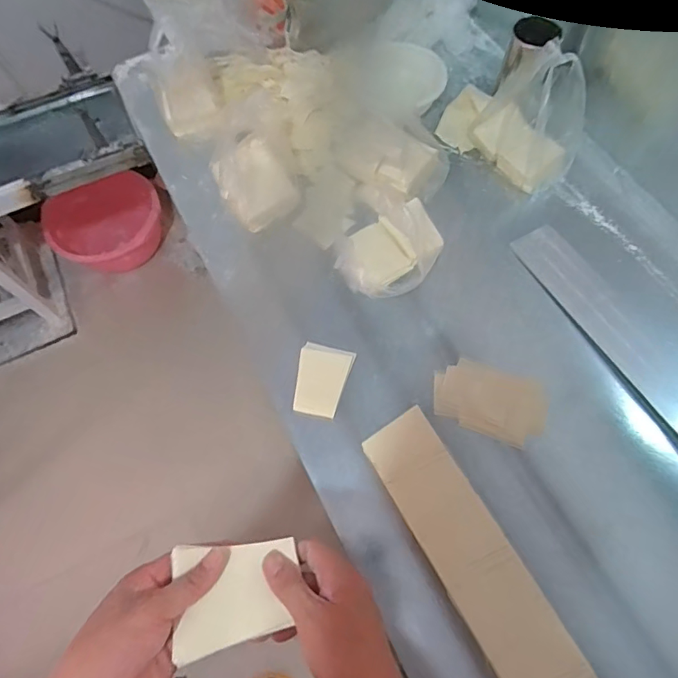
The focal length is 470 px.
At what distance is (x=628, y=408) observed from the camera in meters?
0.742

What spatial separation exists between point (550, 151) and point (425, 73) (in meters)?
0.304

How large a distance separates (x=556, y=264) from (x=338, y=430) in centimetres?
48.1

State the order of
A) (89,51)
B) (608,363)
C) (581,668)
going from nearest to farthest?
(581,668) → (608,363) → (89,51)

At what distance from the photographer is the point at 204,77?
3.126 ft

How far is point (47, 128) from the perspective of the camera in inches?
58.63

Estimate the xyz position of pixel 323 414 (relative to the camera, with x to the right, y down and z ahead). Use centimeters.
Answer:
(-2.5, 11.9, 74.6)

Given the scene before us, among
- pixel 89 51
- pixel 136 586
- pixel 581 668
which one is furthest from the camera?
pixel 89 51

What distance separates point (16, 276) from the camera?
1.788 metres

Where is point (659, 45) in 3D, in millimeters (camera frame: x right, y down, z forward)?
(607, -557, 901)

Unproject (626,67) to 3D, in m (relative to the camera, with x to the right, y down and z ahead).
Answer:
(0.570, -0.538, 0.942)

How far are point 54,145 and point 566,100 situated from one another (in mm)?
1495

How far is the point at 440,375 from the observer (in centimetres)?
78.0

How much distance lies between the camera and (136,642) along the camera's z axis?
342 millimetres

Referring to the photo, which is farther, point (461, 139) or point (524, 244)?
point (461, 139)

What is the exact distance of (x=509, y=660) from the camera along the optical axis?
0.603 metres

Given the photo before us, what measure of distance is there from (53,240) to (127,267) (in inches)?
11.33

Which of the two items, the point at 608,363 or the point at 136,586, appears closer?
the point at 136,586

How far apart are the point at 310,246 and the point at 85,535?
137.8 cm

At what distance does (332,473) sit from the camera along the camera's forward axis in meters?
0.728

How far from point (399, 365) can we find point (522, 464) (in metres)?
0.246

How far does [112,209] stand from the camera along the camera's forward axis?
6.156 feet

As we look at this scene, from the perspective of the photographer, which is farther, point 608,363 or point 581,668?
point 608,363
